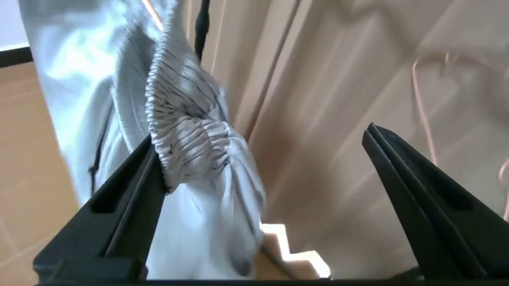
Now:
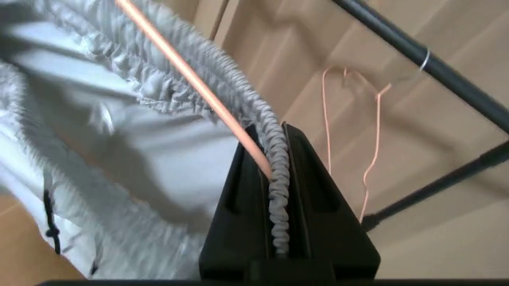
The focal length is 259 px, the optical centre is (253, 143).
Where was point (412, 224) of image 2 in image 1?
out of view
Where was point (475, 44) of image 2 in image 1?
out of view
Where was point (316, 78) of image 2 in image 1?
[404, 71]
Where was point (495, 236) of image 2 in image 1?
out of view
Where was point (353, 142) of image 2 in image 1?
[458, 145]
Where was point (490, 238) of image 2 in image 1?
out of view
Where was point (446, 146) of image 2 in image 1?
out of view
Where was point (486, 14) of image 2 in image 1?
out of view
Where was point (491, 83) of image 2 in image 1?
out of view
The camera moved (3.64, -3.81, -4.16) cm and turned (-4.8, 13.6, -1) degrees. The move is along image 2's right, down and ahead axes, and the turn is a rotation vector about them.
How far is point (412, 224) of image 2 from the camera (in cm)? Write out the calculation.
Same point in image 1: out of view, so can't triangulate
Estimated depth ≈ 75.6 cm
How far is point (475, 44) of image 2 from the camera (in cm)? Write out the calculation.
Same point in image 1: out of view, so can't triangulate
Estimated depth ≈ 45.6 cm
